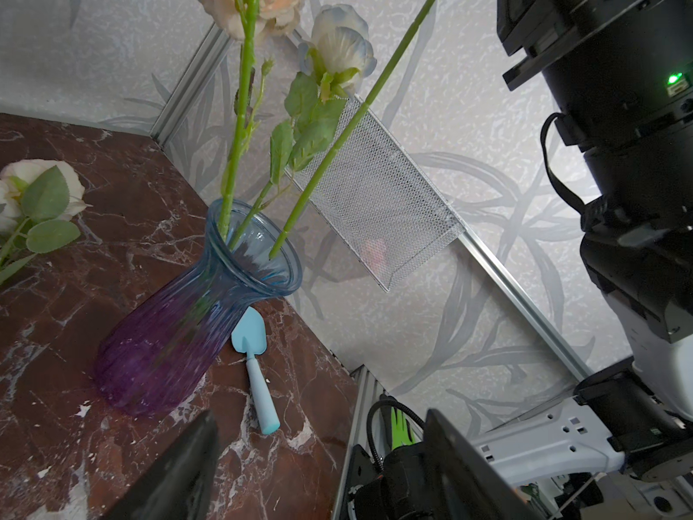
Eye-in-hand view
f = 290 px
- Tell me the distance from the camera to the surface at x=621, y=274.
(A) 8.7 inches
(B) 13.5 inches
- (A)
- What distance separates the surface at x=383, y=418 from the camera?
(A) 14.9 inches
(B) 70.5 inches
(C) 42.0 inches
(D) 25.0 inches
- (D)
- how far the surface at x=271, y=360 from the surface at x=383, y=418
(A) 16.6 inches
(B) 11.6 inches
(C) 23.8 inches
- (B)
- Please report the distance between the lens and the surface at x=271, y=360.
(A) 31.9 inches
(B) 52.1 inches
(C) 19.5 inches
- (C)
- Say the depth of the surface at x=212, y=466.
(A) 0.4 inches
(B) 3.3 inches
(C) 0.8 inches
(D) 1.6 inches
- (B)
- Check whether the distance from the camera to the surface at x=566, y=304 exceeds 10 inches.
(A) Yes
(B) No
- (A)
